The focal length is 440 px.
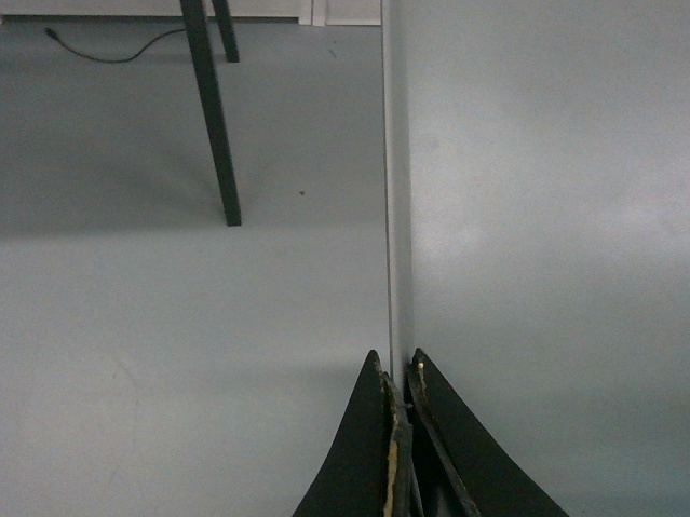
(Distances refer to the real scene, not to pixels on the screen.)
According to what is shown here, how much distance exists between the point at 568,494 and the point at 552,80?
4.26 inches

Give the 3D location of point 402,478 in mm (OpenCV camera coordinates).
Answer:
(10, 38, 73)

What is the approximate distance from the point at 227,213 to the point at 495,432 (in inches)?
42.98

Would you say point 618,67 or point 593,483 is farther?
point 618,67

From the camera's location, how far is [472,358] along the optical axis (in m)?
0.104

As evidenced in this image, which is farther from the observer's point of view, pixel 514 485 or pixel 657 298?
pixel 657 298

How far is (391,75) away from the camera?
0.401 ft

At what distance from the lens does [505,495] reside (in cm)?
6.0

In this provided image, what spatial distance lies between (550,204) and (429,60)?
0.170 feet

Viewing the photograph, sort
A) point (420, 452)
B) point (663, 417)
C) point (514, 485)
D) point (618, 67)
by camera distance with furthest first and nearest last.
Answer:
point (618, 67)
point (663, 417)
point (420, 452)
point (514, 485)

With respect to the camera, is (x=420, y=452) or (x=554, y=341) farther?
(x=554, y=341)

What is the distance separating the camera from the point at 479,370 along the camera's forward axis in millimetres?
104

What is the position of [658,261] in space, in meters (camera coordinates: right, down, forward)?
(0.081, 0.001, 0.111)

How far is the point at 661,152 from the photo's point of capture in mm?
123

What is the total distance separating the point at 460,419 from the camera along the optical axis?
74 millimetres

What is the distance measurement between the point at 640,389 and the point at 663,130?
3.00 inches

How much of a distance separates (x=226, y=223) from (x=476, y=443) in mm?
1089

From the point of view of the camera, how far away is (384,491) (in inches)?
2.54

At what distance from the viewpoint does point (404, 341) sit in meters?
0.094

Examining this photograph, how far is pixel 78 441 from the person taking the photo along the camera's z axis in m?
0.820

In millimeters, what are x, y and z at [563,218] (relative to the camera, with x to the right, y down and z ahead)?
(57, -11, 113)

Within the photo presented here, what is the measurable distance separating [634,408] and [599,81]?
0.291 feet

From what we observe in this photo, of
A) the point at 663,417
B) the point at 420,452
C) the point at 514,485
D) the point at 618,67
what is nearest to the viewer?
the point at 514,485
